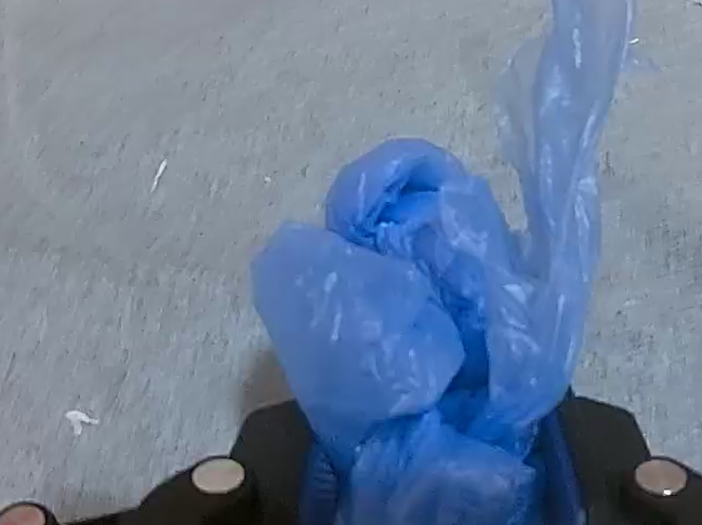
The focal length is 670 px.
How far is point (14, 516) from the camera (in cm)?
6.2
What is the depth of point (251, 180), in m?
0.195
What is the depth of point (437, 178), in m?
0.107
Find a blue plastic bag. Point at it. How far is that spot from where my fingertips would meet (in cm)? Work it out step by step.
Where the fingertips would meet: at (439, 366), depth ≈ 13.1 cm
Blue plastic bag: at (425, 325), depth ≈ 9.3 cm
Forward = object depth - fingertip depth = 9.3 - 13.1 = -3.8 cm
Right of the fingertips ≈ -0.2 cm
Down from the fingertips ≈ -1.6 cm
Total distance = sqrt(forward^2 + right^2 + down^2) = sqrt((-3.8)^2 + (-0.2)^2 + (-1.6)^2) = 4.1 cm
